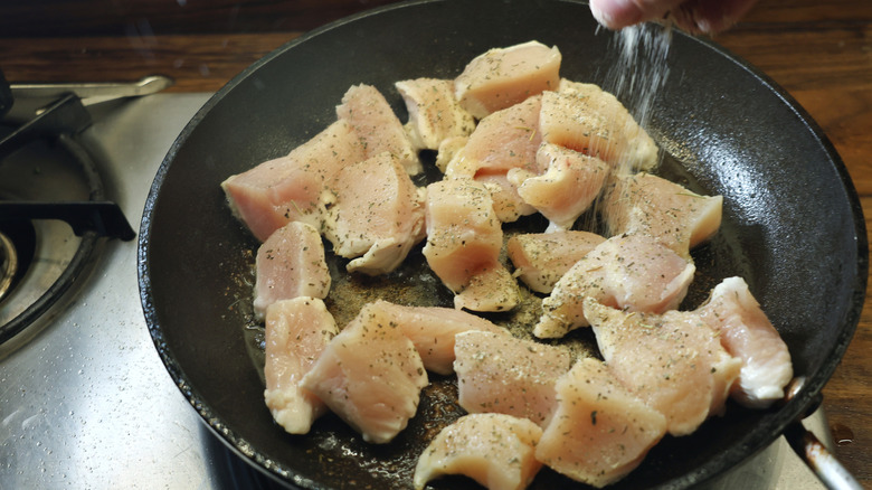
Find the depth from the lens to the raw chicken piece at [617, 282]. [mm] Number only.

334

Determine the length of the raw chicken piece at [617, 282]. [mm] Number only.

58

